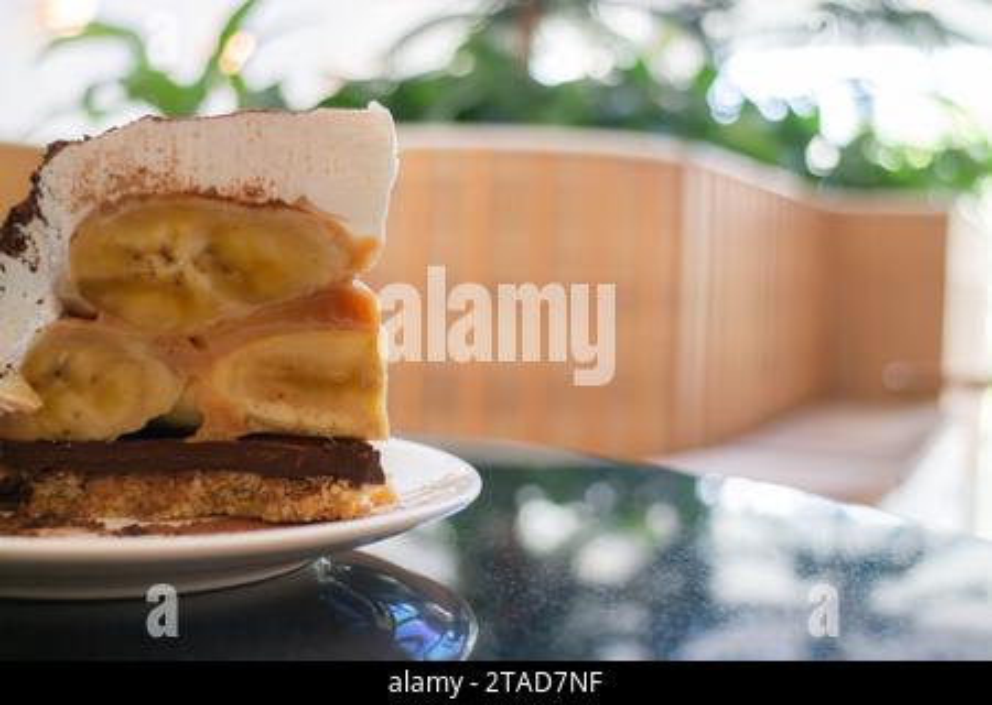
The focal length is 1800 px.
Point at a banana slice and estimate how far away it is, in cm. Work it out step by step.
Location: (203, 258)
Edges: (69, 269), (360, 250)
Apparent size = sqrt((360 - 69)**2 + (269 - 250)**2) = 292 px
Physical size ~ 5.3 cm
Depth = focal length * physical size / apparent size = 1800 * 5.3 / 292 = 32.7 cm
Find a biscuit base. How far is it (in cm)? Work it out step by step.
Location: (197, 499)
Edges: (20, 494), (391, 499)
Apparent size = sqrt((391 - 20)**2 + (499 - 494)**2) = 371 px
Physical size ~ 6.8 cm
Depth = focal length * physical size / apparent size = 1800 * 6.8 / 371 = 33.0 cm
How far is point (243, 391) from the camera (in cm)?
33.4
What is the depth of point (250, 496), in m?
0.330
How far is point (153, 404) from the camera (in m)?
0.332
